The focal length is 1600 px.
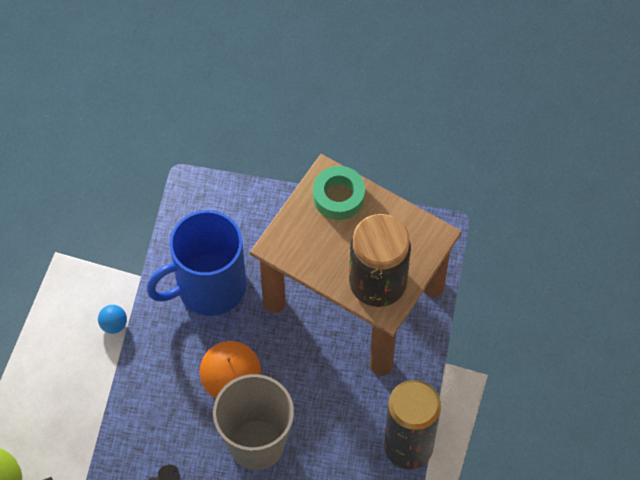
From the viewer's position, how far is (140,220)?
104.23 inches

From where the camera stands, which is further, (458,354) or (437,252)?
(458,354)

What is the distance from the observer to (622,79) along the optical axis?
9.082ft

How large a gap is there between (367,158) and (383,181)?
51 mm

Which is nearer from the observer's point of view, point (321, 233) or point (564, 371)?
point (321, 233)

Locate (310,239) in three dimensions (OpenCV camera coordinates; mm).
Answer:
(-10, -1, 1684)

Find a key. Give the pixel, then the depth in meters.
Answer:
(167, 473), 1.707 meters

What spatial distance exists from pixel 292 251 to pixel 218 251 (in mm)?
162

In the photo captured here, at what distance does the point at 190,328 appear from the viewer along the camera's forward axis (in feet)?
5.86

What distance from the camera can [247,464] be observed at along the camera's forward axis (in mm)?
1687

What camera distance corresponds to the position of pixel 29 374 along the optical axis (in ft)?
5.78

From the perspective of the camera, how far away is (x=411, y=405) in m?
1.60

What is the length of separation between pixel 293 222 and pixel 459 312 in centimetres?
92.5

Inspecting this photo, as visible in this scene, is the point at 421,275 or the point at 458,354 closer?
the point at 421,275

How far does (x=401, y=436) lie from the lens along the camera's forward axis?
1623 mm

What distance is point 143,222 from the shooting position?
2.65 metres

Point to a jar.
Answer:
[379,260]

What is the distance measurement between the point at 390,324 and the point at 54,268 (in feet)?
1.38

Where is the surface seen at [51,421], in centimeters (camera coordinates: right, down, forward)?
(-29.2, 19.7, 173.8)
